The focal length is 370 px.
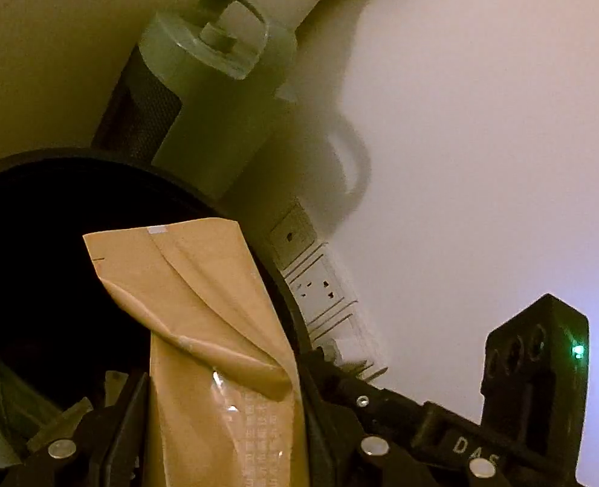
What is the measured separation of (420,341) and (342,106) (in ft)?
1.063

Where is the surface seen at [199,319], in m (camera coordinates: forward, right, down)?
(0.107, -0.030, 0.023)

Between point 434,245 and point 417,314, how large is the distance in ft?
0.253

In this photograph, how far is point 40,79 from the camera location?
0.388 metres

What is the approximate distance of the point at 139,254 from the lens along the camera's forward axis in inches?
4.70

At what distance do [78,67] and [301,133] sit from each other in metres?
0.337

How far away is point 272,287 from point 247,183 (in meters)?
0.353

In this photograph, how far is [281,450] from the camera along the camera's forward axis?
8.9 centimetres

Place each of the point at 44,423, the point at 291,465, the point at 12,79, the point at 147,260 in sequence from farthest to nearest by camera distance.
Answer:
the point at 12,79, the point at 44,423, the point at 147,260, the point at 291,465

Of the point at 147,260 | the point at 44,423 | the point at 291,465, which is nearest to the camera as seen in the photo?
the point at 291,465

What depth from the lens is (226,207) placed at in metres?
0.643

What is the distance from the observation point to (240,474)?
8.5 centimetres

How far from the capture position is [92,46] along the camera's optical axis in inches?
15.57

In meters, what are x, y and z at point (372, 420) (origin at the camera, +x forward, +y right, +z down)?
(0.149, 0.035, 0.075)

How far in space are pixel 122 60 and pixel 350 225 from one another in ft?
1.256

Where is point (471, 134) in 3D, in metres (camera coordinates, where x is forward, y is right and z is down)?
(0.374, 0.197, -0.123)

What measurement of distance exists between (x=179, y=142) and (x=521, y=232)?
0.361m

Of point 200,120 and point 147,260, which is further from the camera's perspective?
point 200,120

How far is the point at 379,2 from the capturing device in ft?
1.520

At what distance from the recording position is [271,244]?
0.556 meters

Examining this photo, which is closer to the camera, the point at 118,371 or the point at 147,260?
the point at 147,260

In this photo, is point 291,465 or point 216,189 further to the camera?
point 216,189

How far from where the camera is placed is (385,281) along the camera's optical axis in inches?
16.84
